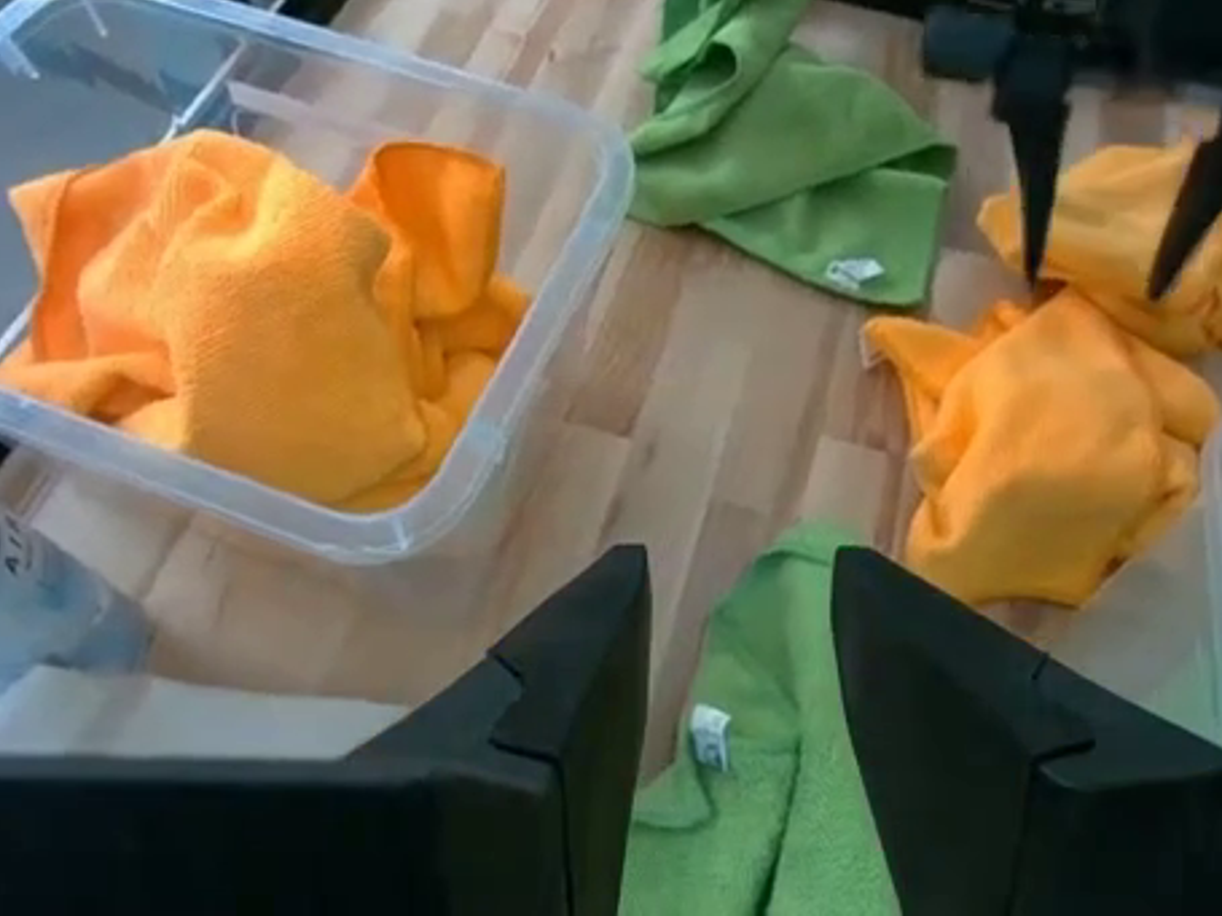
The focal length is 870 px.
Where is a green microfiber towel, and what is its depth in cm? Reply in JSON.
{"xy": [788, 154], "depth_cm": 48.9}
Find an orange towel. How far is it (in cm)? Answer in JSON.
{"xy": [1062, 420], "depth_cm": 37.4}
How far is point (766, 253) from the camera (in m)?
0.483
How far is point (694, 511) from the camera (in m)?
0.411
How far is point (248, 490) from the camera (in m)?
0.240
